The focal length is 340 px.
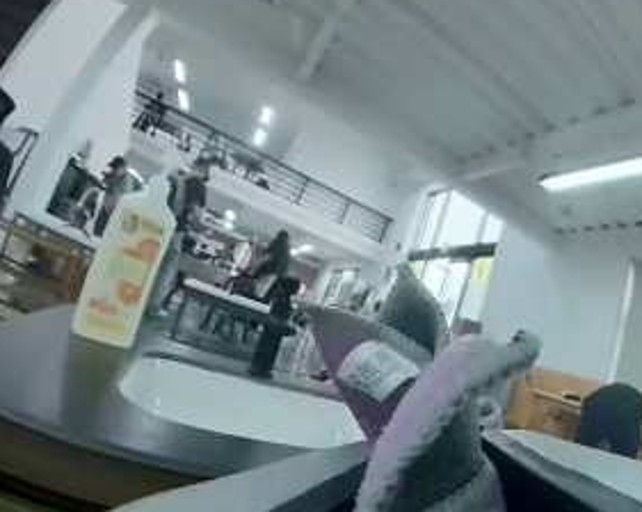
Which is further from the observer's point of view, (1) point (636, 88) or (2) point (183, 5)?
(2) point (183, 5)

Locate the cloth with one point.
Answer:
(439, 488)

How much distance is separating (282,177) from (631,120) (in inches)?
168.76

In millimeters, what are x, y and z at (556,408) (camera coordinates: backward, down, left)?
(-2724, 1582, -2237)

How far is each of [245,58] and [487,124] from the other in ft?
7.42

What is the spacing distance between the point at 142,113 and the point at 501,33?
18.157ft

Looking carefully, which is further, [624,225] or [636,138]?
[624,225]

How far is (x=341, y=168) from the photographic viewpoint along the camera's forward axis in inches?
191.54

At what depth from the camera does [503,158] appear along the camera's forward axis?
9.569ft

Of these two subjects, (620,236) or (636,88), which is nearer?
(636,88)

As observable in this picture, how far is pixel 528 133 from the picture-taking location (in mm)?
2595

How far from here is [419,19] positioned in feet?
6.84

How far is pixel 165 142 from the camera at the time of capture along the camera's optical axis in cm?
577.4

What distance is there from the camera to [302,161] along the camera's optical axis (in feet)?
15.82

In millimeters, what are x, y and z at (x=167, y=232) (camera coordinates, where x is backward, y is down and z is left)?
(-592, -38, 253)

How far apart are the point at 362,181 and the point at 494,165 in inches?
86.79

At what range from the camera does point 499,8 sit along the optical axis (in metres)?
1.68

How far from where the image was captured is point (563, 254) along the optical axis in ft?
12.81
